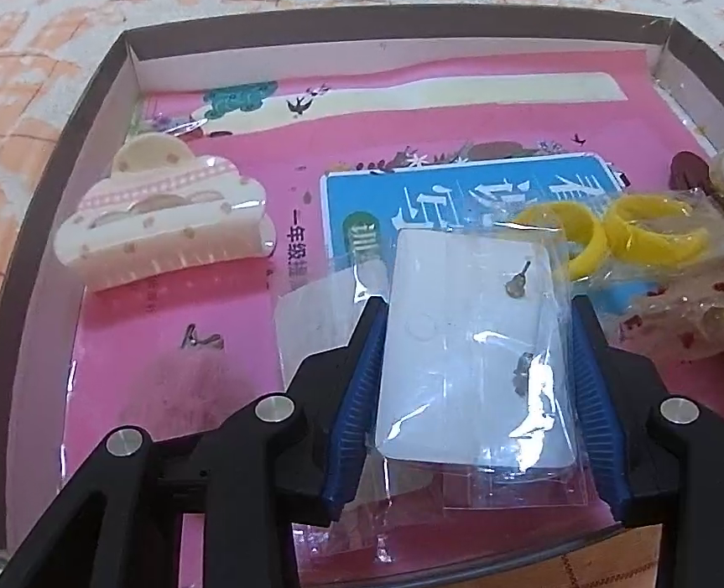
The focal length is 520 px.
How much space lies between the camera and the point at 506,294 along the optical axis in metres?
0.119

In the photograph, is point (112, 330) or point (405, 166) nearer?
point (112, 330)

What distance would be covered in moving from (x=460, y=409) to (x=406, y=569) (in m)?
0.054

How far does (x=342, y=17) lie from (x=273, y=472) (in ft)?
0.697

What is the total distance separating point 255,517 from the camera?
0.065 metres

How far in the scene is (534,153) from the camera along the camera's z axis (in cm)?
20.7

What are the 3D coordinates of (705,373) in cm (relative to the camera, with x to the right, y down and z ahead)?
(11.1, 3.2, 14.4)

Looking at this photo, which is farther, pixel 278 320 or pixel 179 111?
pixel 179 111

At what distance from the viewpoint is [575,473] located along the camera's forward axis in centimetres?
10.0

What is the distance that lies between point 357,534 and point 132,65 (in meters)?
0.223

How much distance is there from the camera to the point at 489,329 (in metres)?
0.114

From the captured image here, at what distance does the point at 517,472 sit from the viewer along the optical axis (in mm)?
98

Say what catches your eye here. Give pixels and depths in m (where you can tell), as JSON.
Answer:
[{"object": "clear sleeve", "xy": [468, 340]}, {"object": "shallow rectangular cardboard tray", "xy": [57, 190], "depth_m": 0.161}, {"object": "glossy pink printed sheet", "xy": [477, 106], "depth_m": 0.227}]

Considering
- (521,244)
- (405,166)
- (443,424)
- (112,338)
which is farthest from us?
(405,166)

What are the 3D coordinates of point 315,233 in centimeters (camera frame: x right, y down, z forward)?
(-1.7, -2.1, 18.4)

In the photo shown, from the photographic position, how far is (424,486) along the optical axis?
0.356 feet

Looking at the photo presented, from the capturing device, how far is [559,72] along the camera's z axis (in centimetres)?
24.0

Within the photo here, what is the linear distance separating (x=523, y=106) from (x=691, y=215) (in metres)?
0.111
